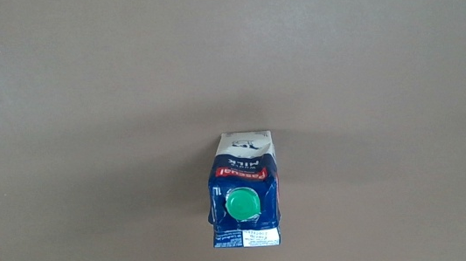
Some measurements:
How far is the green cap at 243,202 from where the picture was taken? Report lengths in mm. ~329 millimetres
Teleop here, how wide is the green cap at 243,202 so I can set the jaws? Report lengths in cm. ~3.3 centimetres
